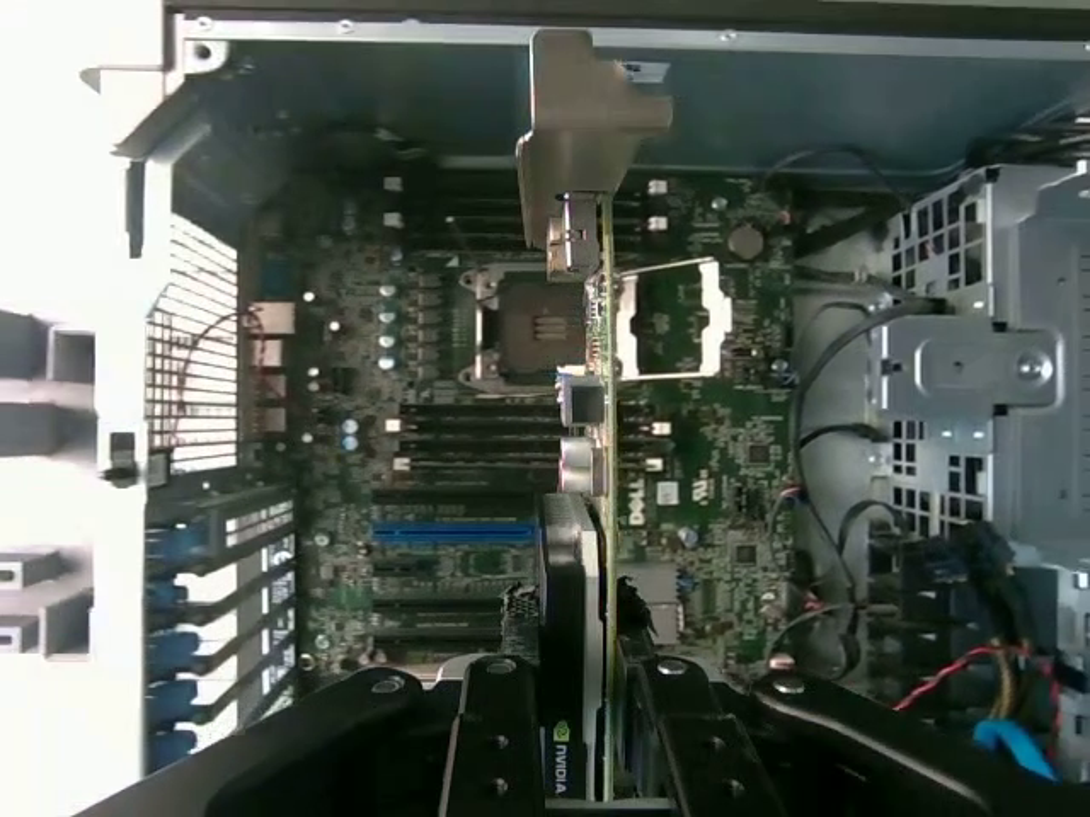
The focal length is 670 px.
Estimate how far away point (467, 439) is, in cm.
38.2
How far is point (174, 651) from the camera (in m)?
0.261
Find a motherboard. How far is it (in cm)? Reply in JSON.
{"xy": [418, 450], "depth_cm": 37.9}
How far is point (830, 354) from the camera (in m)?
0.348
